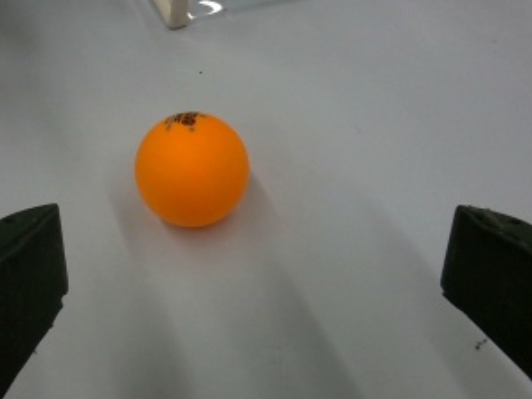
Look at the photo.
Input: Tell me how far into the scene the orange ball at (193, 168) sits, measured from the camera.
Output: 0.120 m.
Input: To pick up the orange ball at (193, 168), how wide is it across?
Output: 0.037 m.
